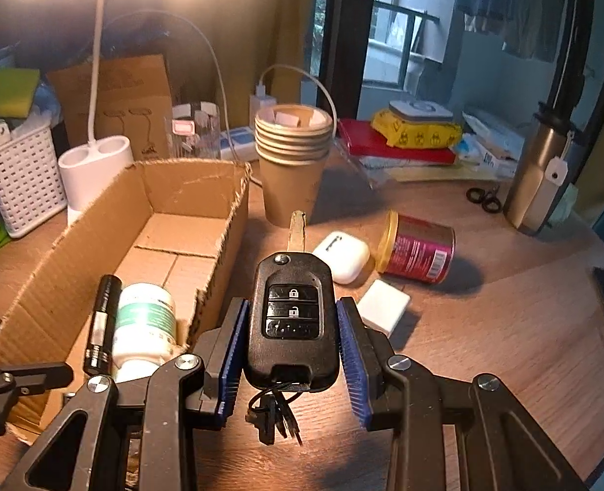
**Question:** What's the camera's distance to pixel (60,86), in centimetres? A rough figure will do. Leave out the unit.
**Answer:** 23

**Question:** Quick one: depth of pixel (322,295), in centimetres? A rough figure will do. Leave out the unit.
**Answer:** 12

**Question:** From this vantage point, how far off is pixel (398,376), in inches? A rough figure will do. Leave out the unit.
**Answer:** 3

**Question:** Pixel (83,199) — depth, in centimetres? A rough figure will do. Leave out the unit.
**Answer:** 27

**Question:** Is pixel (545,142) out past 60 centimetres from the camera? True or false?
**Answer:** False.

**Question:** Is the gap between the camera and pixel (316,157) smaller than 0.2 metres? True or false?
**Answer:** False.

